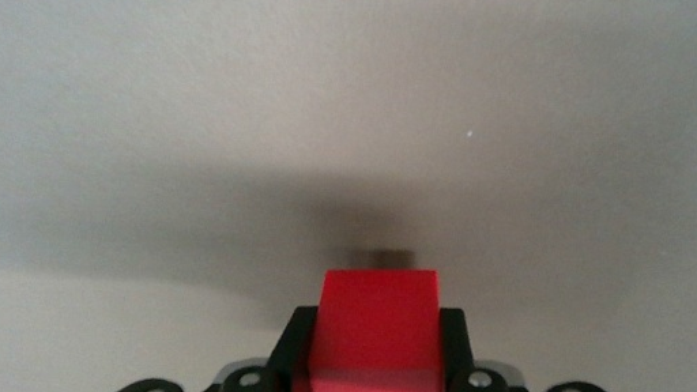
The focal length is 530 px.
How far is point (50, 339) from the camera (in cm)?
19.2
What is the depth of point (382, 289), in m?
0.15
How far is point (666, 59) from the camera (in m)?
0.13
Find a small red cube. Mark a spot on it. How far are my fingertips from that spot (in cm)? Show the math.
Where the fingertips would meet: at (378, 360), depth ≈ 16.4 cm
Small red cube: at (376, 349), depth ≈ 13.1 cm
Forward = object depth − fingertip depth = 13.1 − 16.4 = -3.3 cm
Right of the fingertips ≈ 0.2 cm
Down from the fingertips ≈ -1.5 cm
Total distance = √(forward² + right² + down²) = √((-3.3)² + 0.2² + (-1.5)²) = 3.6 cm
